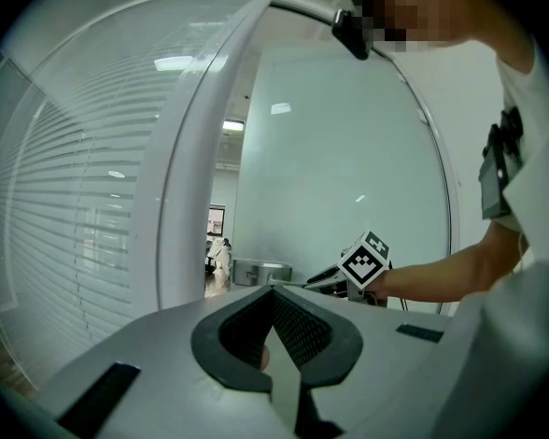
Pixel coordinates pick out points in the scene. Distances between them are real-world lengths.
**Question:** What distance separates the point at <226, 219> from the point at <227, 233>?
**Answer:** 0.44 metres

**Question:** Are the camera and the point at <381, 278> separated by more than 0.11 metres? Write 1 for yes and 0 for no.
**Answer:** 1

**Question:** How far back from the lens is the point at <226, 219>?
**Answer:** 4.19 metres

